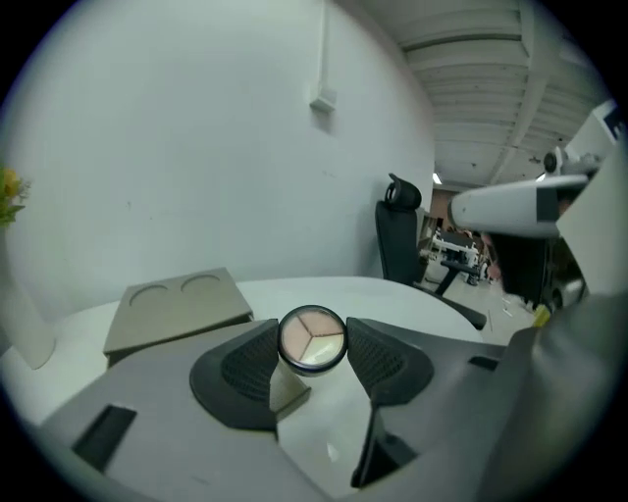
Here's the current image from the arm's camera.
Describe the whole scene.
A gripper with dark, textured fingers holds a small round object with a black rim and three pale sections, above a white table. A grey-brown box with two curved marks on top sits on the table to the left, near a white vase with yellow flowers at the edge of the view. Behind the table are a plain white wall and a black chair with a headrest, and a cluttered room opens up on the right.
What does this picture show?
It shows a gripper holding a small round palette with three pale sections over a white table in an indoor workspace.
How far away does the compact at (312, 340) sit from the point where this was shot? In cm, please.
8.5 centimeters
